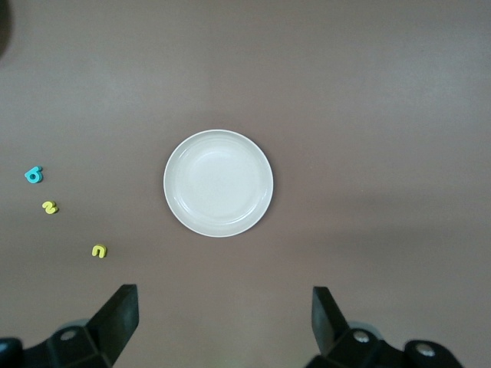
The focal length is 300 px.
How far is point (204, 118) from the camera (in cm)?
54.0
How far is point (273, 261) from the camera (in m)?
0.589
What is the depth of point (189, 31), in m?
0.513
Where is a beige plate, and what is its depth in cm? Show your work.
Pixel: (219, 182)
Edges: (163, 183), (273, 183)
Span in pixels = 273 - 163 = 110 px
True span ≈ 20.0 cm
Depth = focal length · true span / span in pixels = 300 · 20.0 / 110 = 54.5 cm
